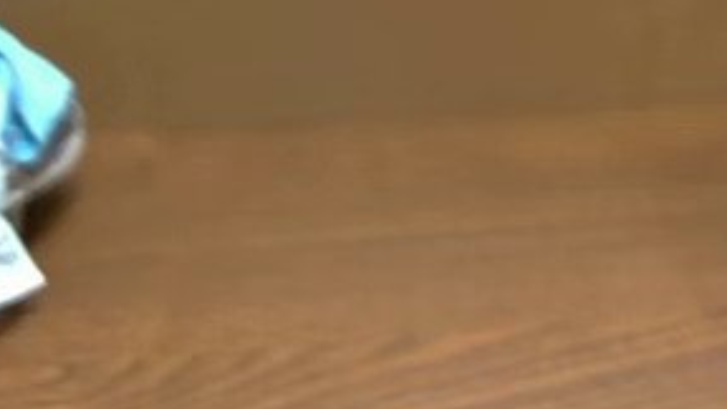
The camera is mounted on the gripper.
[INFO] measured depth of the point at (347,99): 26 in
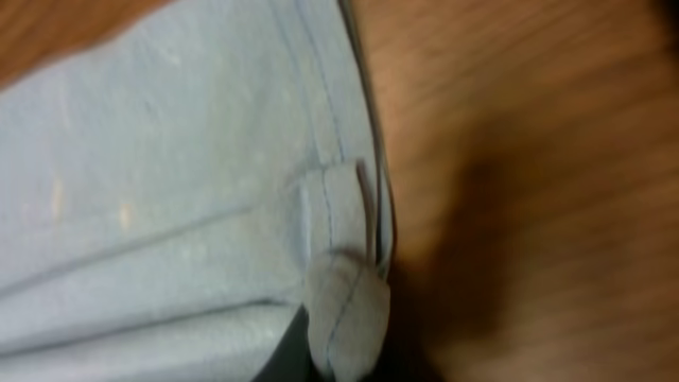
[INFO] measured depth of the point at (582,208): 3 in
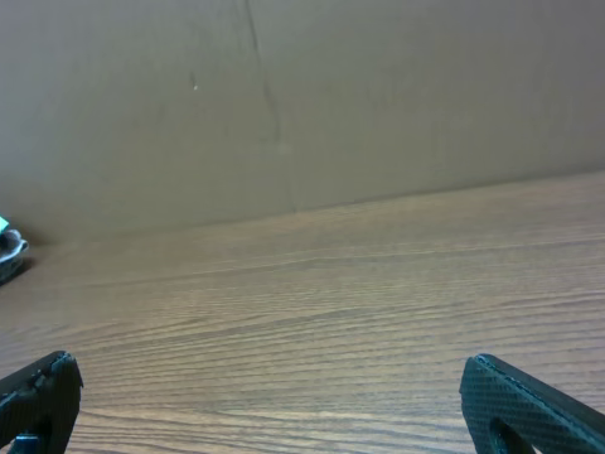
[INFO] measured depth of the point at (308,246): 21 in
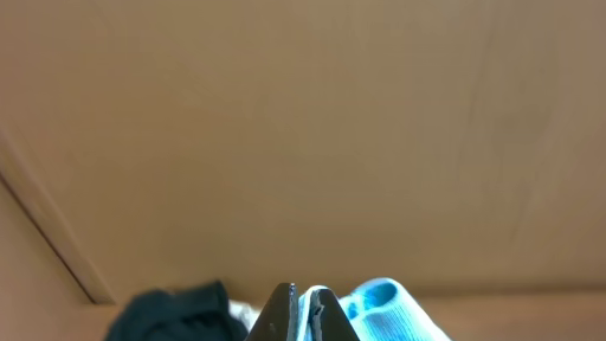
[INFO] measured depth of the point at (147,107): 22 in
